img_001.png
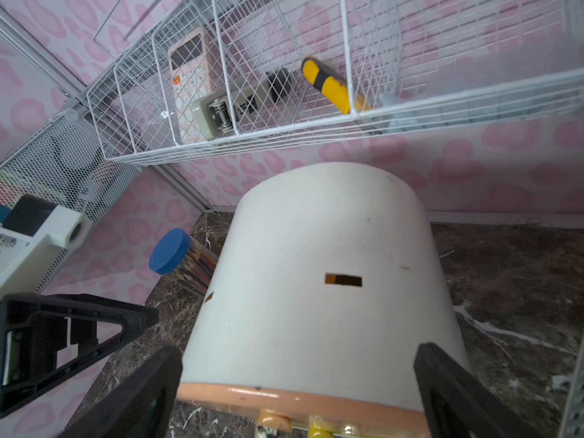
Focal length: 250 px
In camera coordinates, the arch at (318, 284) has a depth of 15.1 cm.
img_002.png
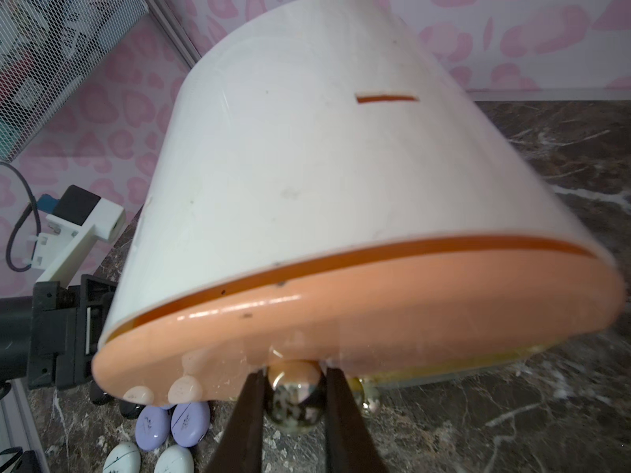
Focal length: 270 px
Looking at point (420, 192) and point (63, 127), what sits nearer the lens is point (420, 192).
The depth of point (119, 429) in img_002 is 34.2 cm.
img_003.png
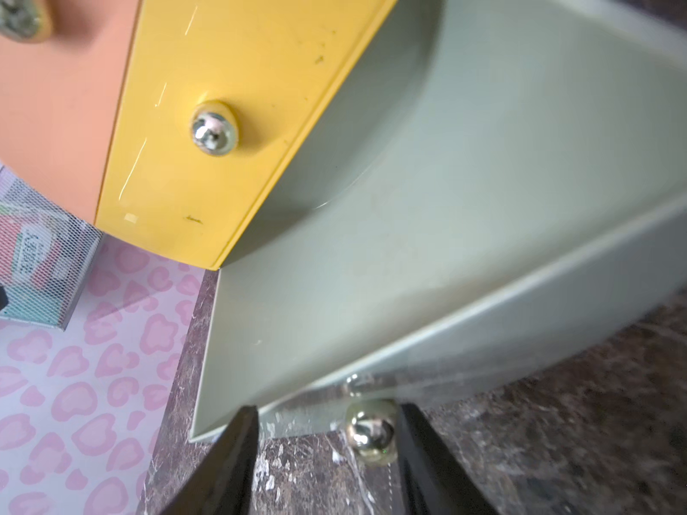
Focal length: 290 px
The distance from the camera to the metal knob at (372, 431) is 10.4 cm.
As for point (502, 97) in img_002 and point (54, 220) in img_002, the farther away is point (502, 97) in img_002.
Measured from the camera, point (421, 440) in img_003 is 7.8 cm away.
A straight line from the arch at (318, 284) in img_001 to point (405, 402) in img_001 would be 6.7 cm long.
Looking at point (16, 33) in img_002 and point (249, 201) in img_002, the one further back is point (16, 33) in img_002.
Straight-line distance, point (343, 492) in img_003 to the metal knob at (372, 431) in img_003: 11.1 cm.
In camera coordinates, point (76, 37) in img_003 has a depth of 10.7 cm.
